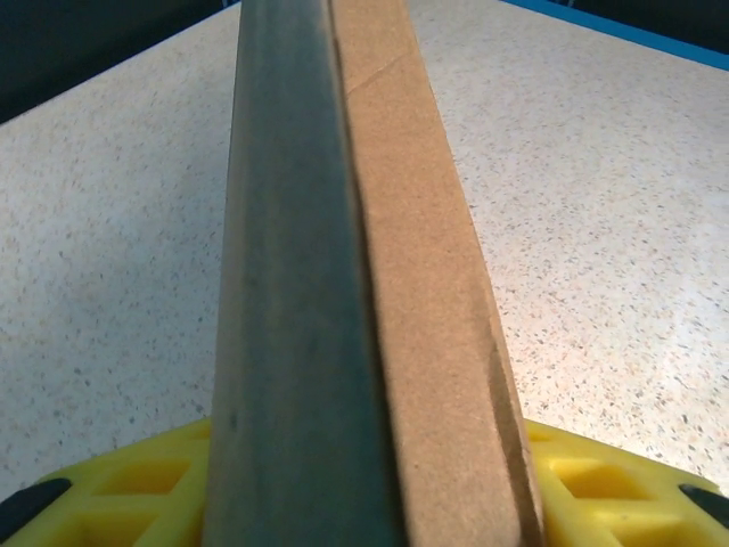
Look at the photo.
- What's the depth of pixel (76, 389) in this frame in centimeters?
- It's about 27.1 cm away.
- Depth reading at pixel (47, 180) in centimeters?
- 37.4 cm.
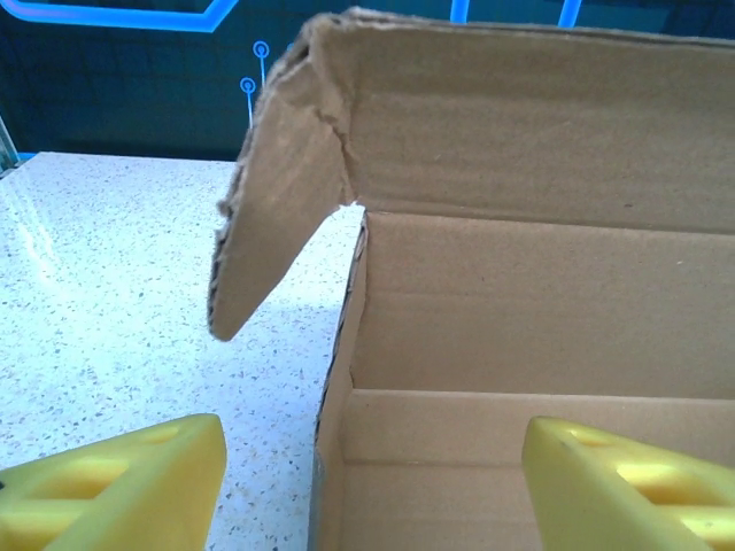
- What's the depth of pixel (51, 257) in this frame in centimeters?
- It's about 38.5 cm away.
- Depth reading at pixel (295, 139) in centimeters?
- 6.6 cm.
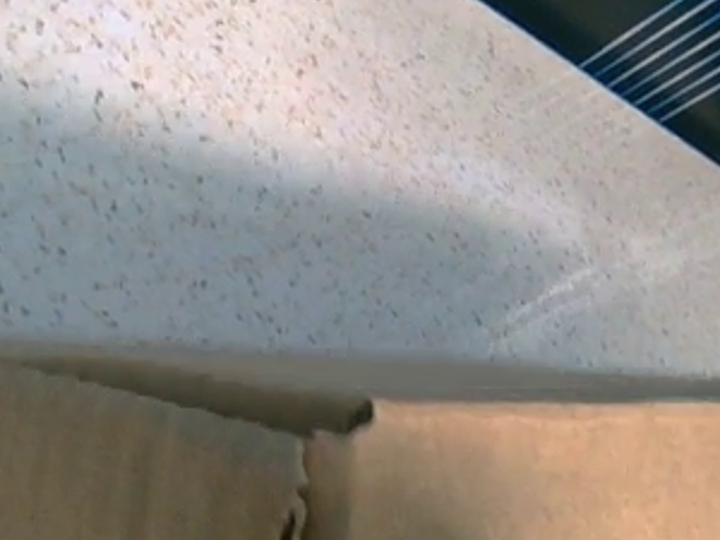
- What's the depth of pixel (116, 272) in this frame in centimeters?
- It's about 28.1 cm away.
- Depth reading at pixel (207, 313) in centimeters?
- 30.1 cm.
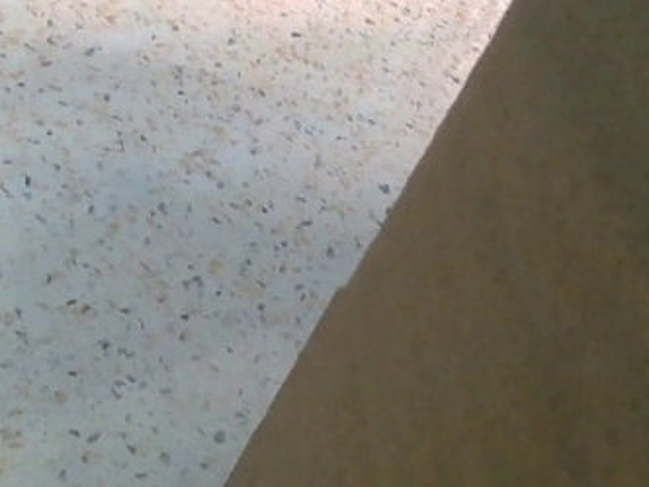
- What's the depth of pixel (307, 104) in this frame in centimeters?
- It's about 26.8 cm away.
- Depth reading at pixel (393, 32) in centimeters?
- 31.3 cm.
